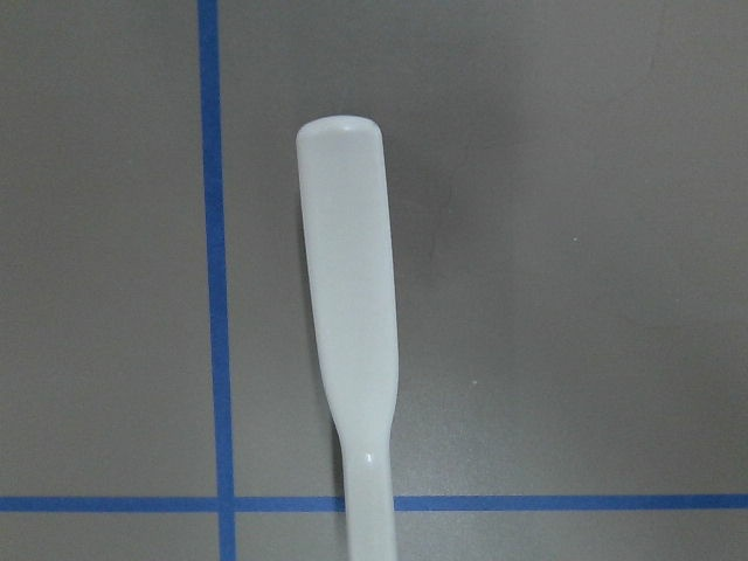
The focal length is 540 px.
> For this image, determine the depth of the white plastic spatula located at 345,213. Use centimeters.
I'd say 24.4 cm.
